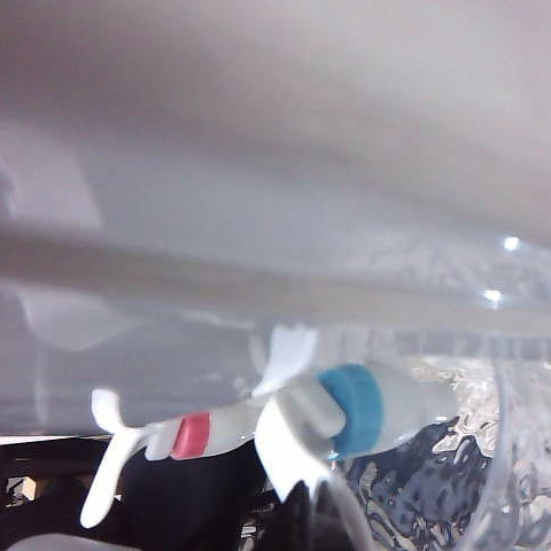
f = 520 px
### Would a move to the left bring the gripper in line with the red-banded tap located at column 192, row 436?
Yes.

### Measured only along the gripper's pointing direction, how far away from the fingertips is the red-banded tap located at column 192, row 436 (m)? Round it. Reply in plain English.
The forward distance from the fingertips along the gripper's axis to the red-banded tap located at column 192, row 436 is 0.08 meters.

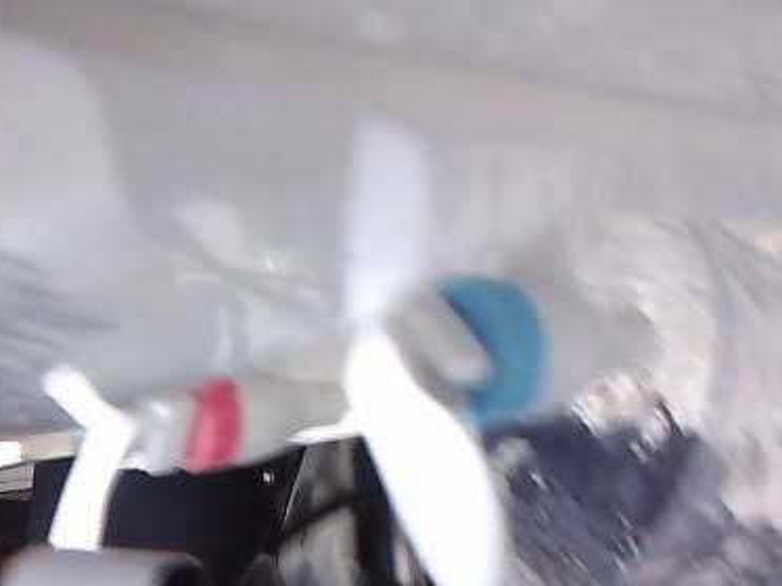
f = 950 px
### Would a move to the left bring the gripper in line with the red-banded tap located at column 212, row 421?
Yes.

### Measured only along the gripper's pointing direction, how far away from the fingertips is the red-banded tap located at column 212, row 421 (m)? Round it. Reply in plain English.
The forward distance from the fingertips along the gripper's axis to the red-banded tap located at column 212, row 421 is 0.11 meters.

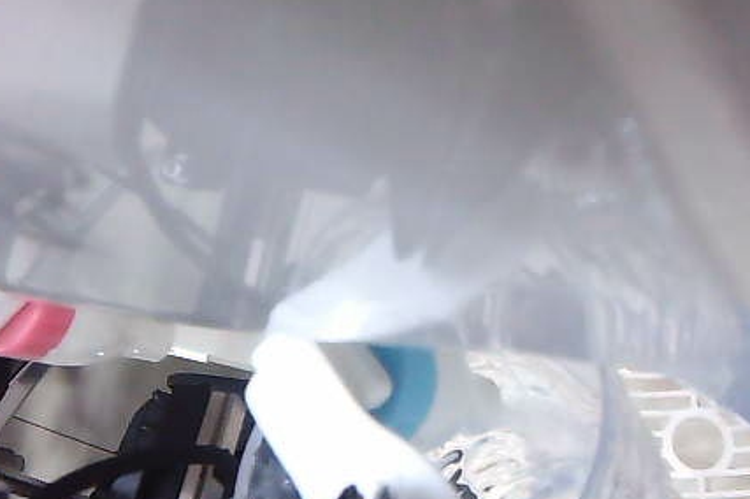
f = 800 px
### Would a move to the left bring the gripper in line with the red-banded tap located at column 27, row 329?
Yes.

### Measured only along the gripper's pointing direction, how far away from the fingertips is the red-banded tap located at column 27, row 329 (m)? Round it. Reply in plain English.
The forward distance from the fingertips along the gripper's axis to the red-banded tap located at column 27, row 329 is 0.08 meters.

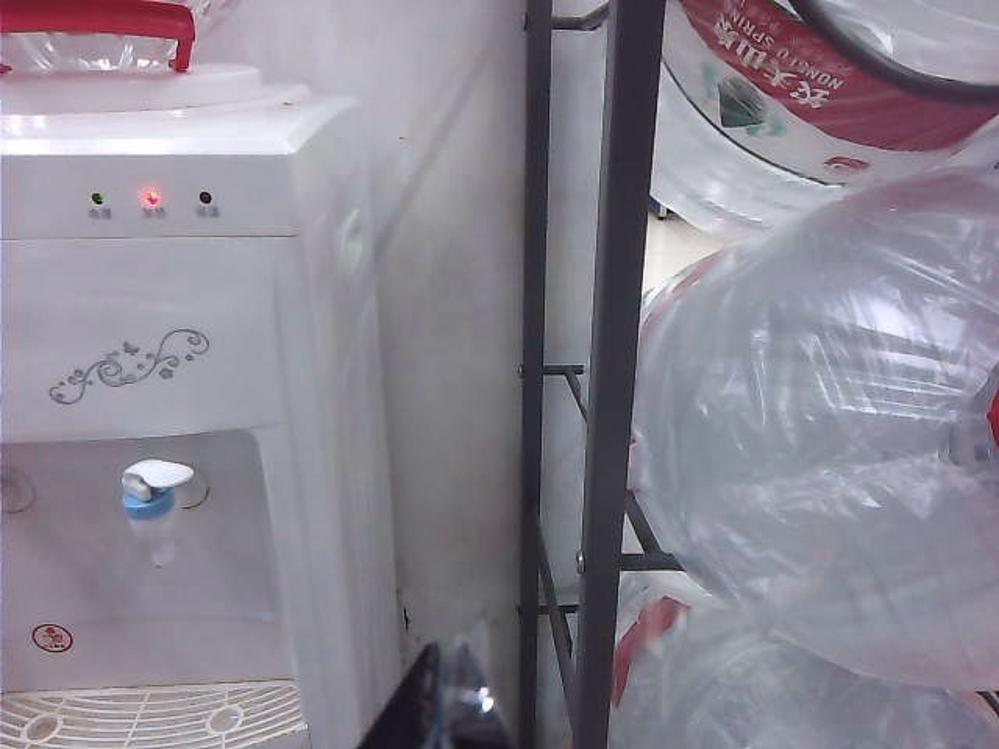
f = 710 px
### Would a move to the left bring the gripper in line with the vertical switch located at column 161, row 473?
Yes.

### Measured only along the gripper's pointing direction, how far away from the fingertips is the vertical switch located at column 161, row 473 (m)? Round it. Reply in plain English.
The forward distance from the fingertips along the gripper's axis to the vertical switch located at column 161, row 473 is 0.22 meters.

